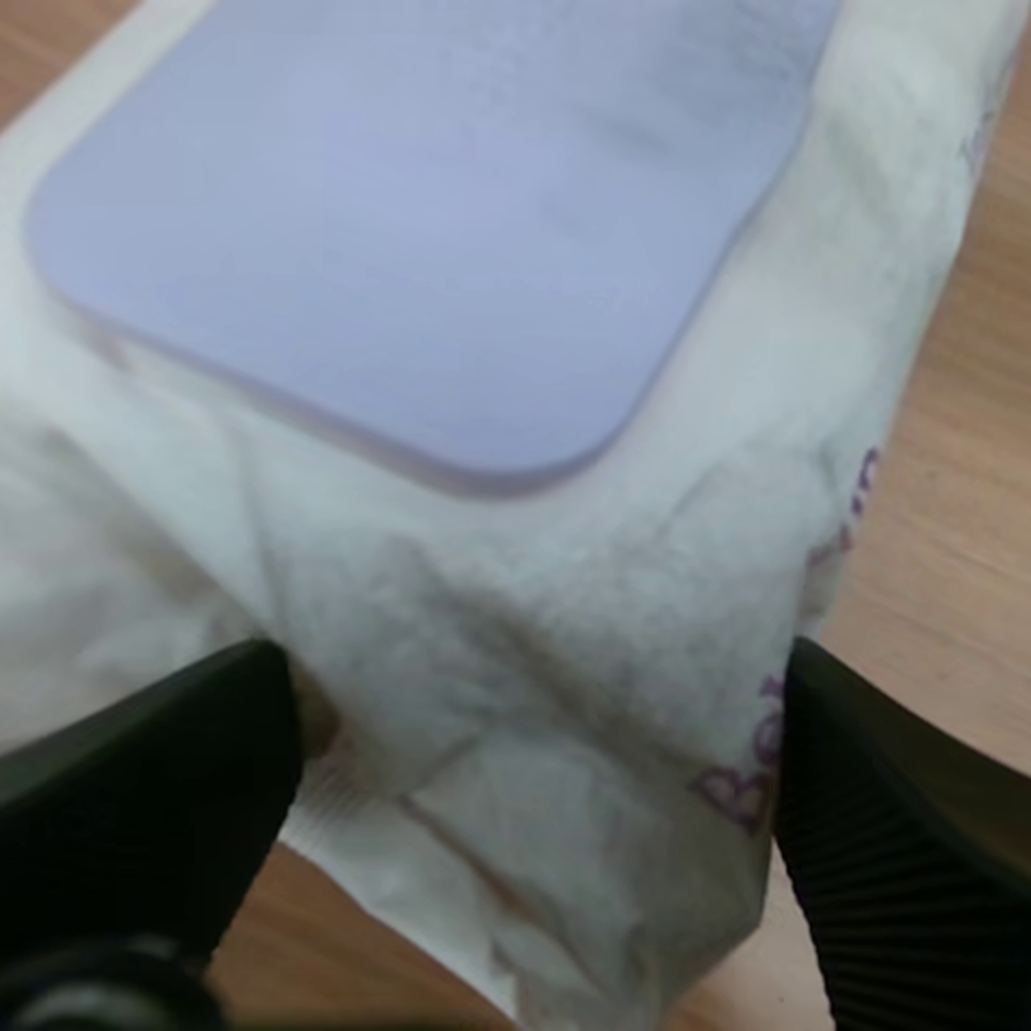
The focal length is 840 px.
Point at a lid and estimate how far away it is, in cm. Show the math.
Pixel: (445, 213)
Endpoints: (28, 241), (731, 241)
Apparent size = 731 − 28 = 703 px
True size ≈ 7.1 cm
Distance = focal length × true size ÷ apparent size = 840 × 7.1 ÷ 703 = 8.5 cm
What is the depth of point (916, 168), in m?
0.114
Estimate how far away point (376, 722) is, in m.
0.082
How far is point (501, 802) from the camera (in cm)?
8.3
